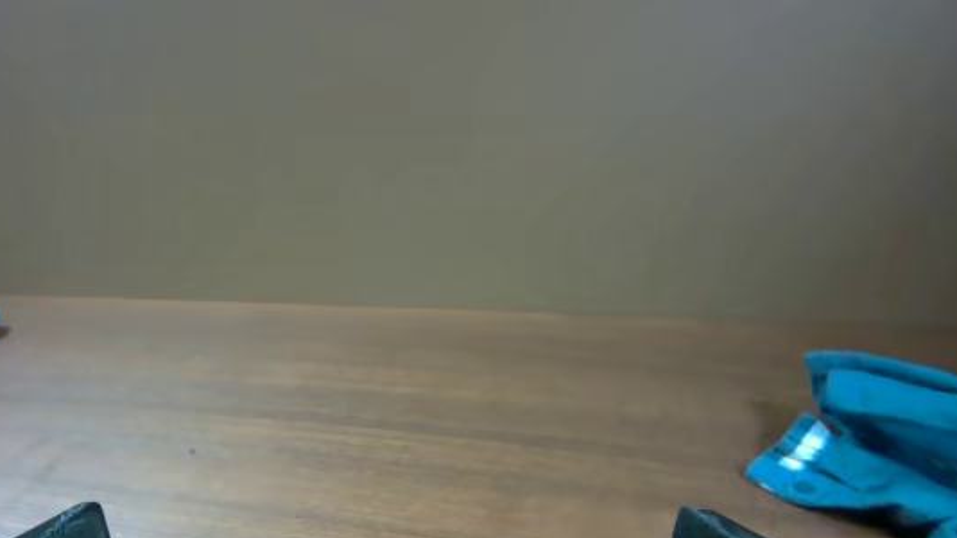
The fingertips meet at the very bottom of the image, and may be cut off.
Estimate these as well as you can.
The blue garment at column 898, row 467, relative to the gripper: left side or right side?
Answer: right
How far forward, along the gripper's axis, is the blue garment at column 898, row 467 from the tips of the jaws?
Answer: 20.8 centimetres
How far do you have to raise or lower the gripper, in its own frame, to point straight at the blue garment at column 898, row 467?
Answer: 15.2 centimetres down
